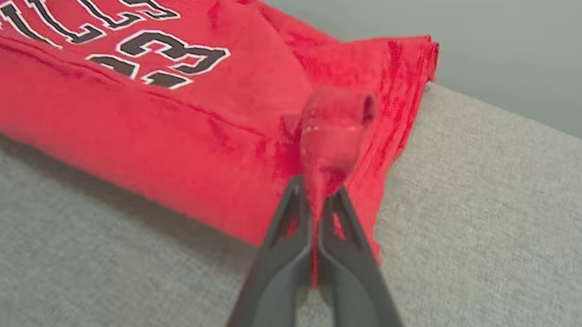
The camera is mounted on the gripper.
The depth of the spot at 514,275 is twenty-one centimetres.
The picture puts the spot at 365,55 at a depth of twenty-seven centimetres.
The distance from the camera to the spot at 485,276 comes out to twenty-one centimetres.
Looking at the spot at 416,206 and the spot at 157,306, the one further back is the spot at 416,206.
